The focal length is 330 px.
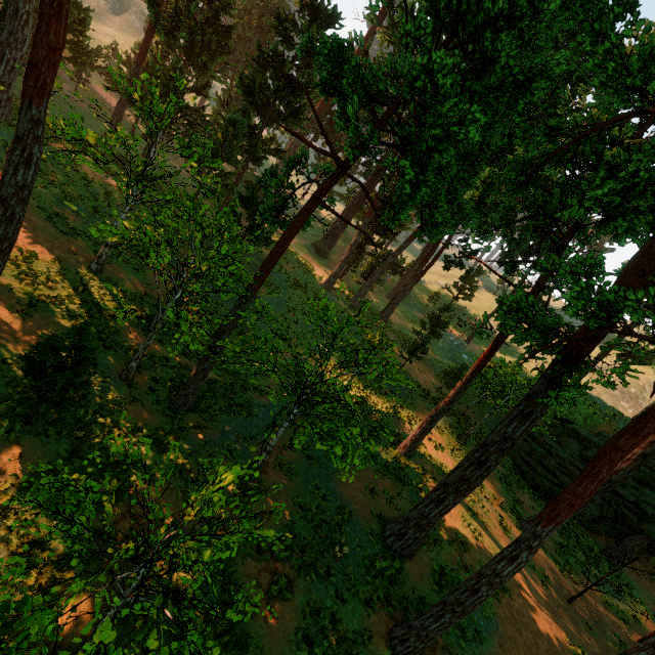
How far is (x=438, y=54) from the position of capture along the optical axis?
7984mm

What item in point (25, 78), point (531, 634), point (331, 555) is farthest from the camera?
point (531, 634)

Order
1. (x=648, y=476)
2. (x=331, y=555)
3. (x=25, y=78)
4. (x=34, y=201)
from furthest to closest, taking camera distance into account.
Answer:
(x=648, y=476)
(x=34, y=201)
(x=331, y=555)
(x=25, y=78)

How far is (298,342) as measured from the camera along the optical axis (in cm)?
2556

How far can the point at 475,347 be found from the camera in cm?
4662

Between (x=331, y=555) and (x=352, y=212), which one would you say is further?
(x=352, y=212)

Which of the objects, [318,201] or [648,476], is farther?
[648,476]

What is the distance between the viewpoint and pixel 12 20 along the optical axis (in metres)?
17.8

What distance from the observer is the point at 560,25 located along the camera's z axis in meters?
8.62

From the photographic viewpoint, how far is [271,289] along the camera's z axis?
26.9 m

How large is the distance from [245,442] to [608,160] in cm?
1681

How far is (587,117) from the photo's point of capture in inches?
463

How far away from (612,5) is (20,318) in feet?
70.7

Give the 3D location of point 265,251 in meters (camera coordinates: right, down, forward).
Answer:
(-6.16, -7.59, 32.59)

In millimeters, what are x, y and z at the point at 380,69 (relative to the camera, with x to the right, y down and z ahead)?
(1943, -9524, 12070)

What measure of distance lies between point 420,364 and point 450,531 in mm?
19964

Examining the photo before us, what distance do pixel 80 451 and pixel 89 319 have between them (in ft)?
22.8

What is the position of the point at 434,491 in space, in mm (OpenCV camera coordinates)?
(3914, 6011, 11984)

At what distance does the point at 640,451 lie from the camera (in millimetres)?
16812

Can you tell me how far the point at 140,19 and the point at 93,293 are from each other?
83.2 m

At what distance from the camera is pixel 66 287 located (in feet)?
49.0

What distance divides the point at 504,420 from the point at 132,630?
11222 millimetres

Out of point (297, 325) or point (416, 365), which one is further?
point (416, 365)
